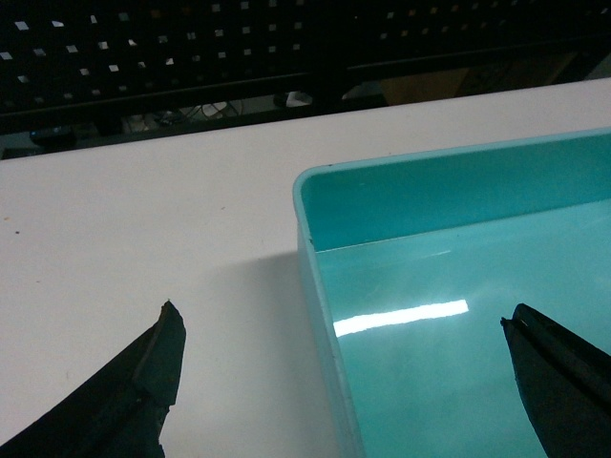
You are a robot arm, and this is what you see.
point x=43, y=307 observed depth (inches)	9.6
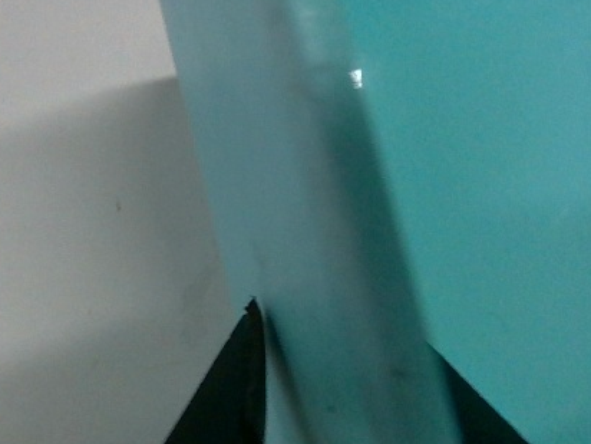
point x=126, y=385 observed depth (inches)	6.8
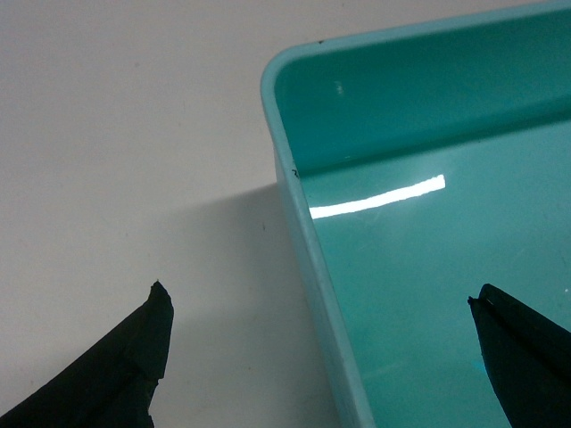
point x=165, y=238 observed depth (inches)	7.6
